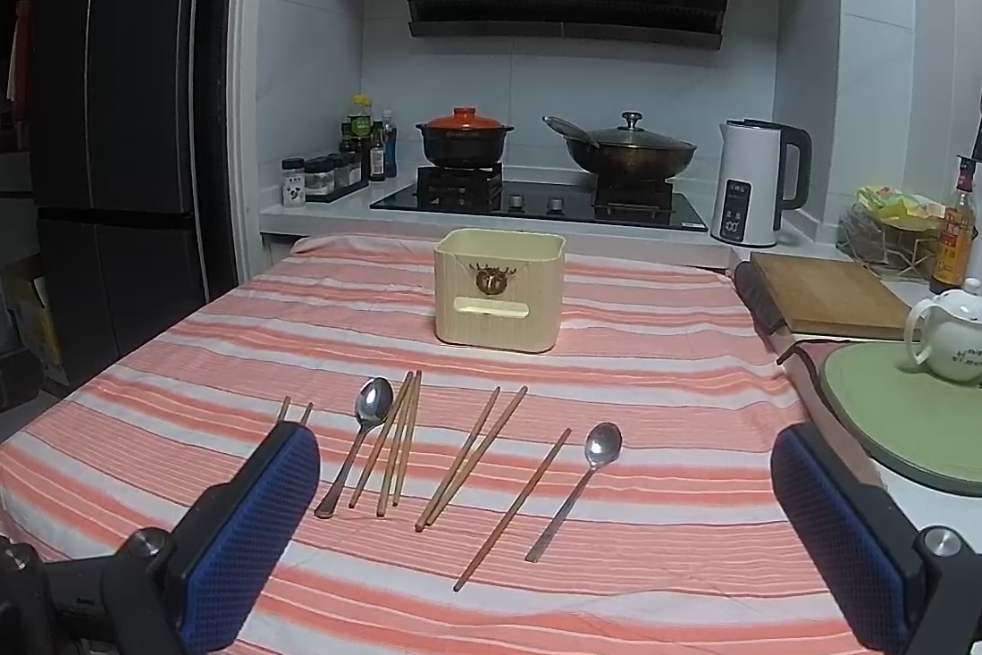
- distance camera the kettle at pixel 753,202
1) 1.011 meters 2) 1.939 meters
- 1
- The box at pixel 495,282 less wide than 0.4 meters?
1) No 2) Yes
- 2
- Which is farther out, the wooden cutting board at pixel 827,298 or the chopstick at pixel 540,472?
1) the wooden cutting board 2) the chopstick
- 1
